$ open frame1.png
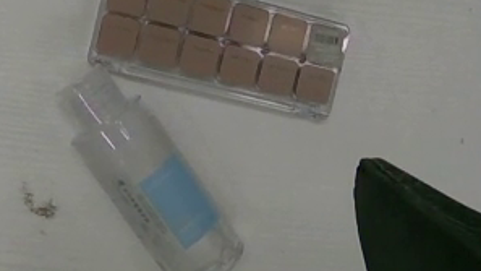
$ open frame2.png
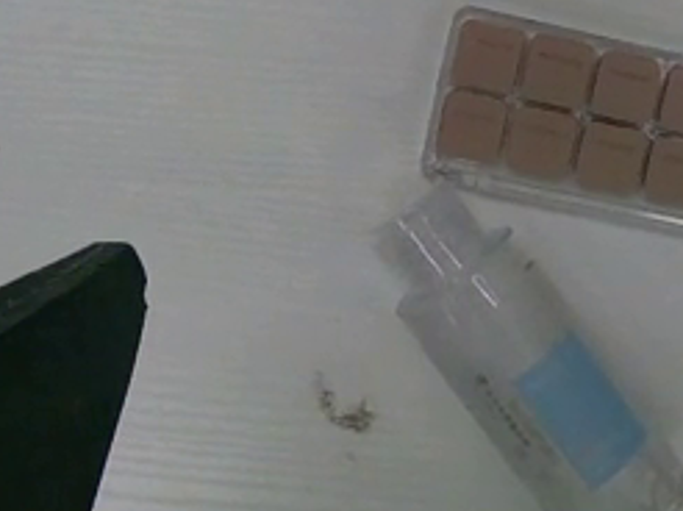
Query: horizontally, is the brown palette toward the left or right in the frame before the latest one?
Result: Left
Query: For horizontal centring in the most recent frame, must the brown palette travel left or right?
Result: Left
